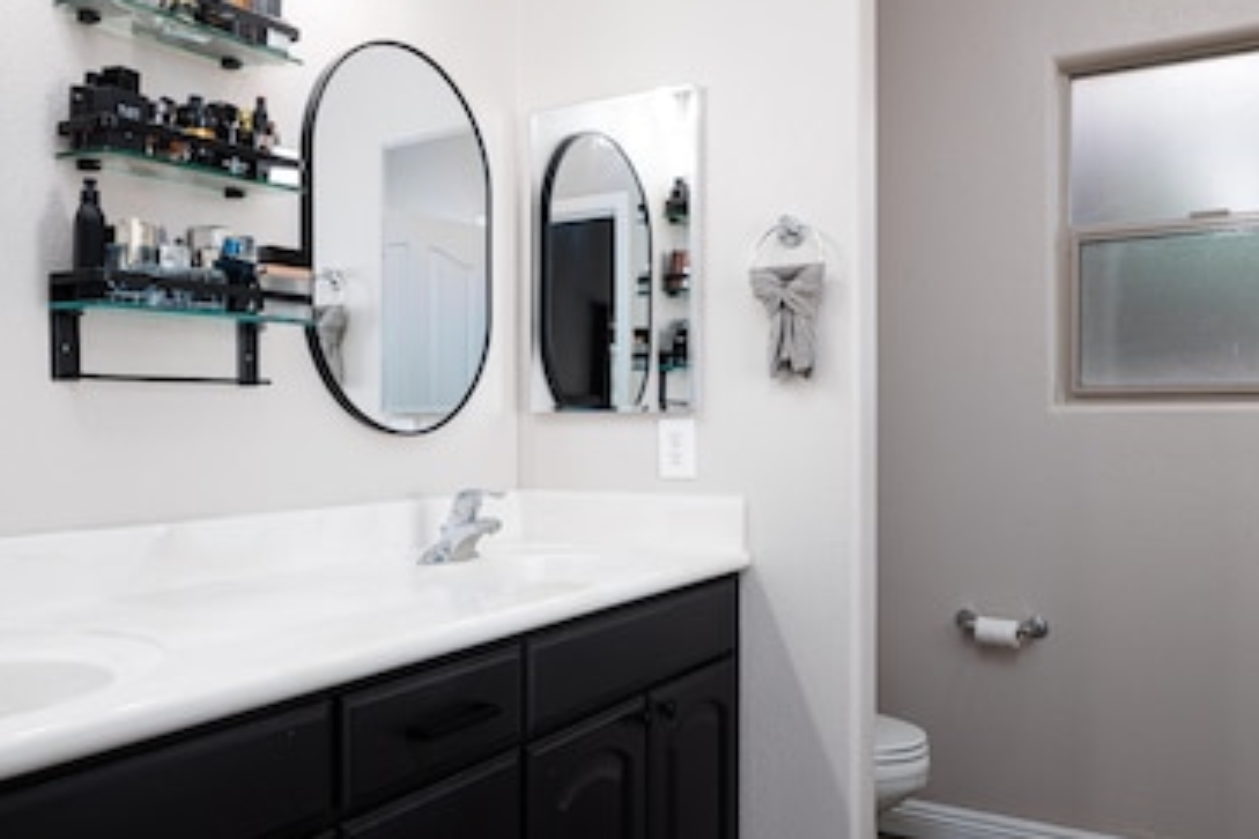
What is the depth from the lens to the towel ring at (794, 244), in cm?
202.0
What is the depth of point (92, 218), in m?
1.46
